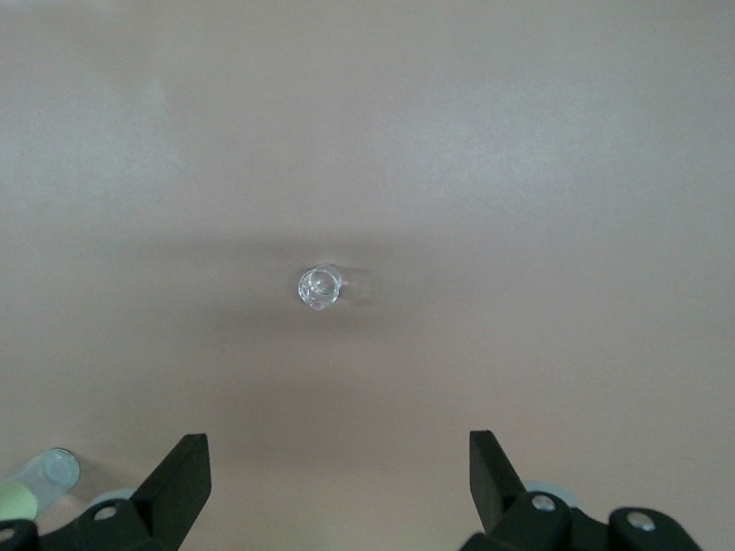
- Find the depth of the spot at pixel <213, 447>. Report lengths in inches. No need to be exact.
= 27
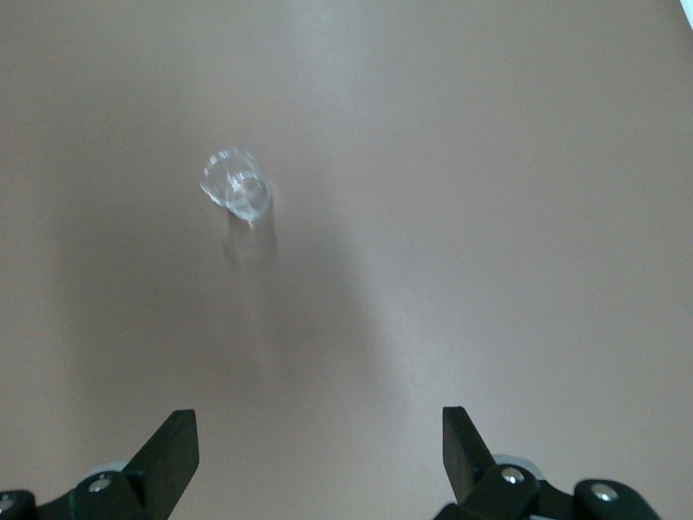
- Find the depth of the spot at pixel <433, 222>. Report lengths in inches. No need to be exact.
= 16
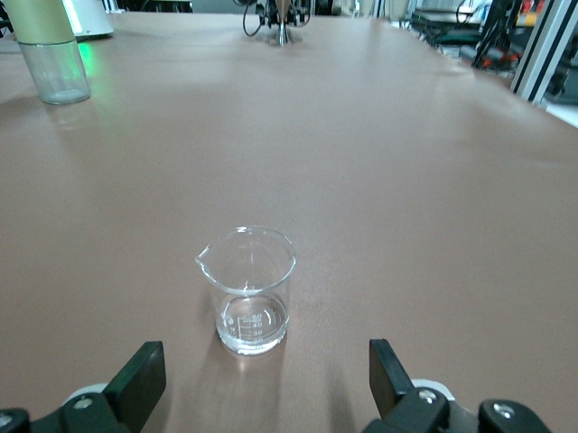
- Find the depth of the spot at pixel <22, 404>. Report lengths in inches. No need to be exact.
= 7
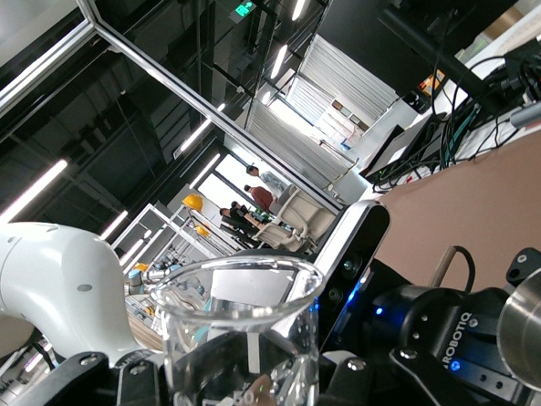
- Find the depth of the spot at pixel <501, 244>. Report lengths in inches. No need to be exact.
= 17
